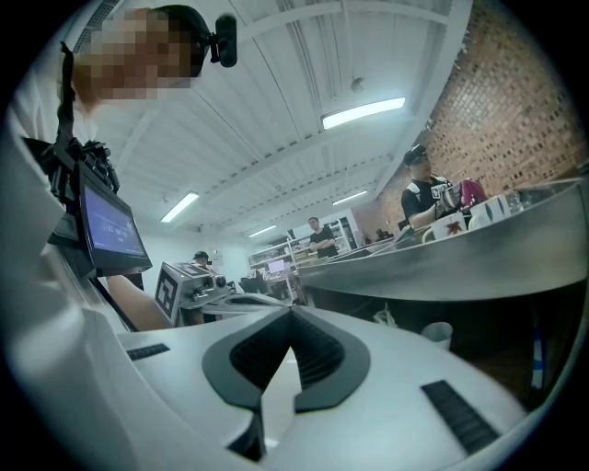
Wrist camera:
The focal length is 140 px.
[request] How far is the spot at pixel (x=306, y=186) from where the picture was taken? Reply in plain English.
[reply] The spot at pixel (x=306, y=186) lies at roughly 334 centimeters from the camera.
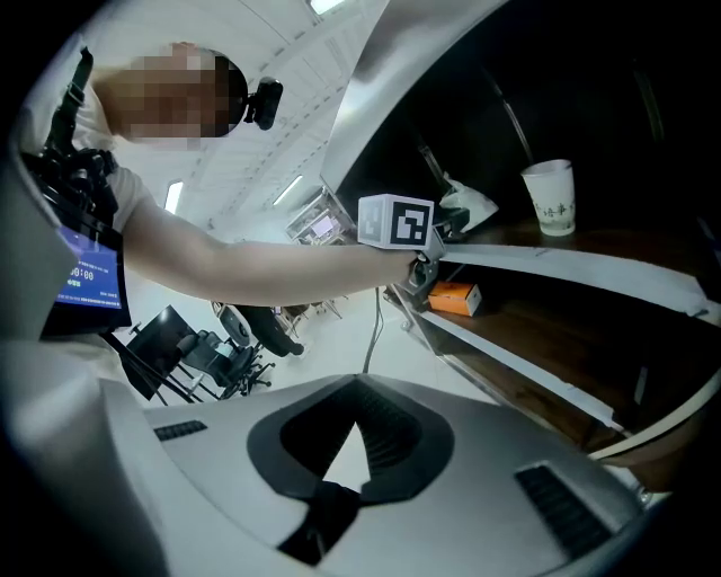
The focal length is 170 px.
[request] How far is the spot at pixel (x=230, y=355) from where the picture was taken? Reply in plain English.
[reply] The spot at pixel (x=230, y=355) lies at roughly 213 centimeters from the camera.
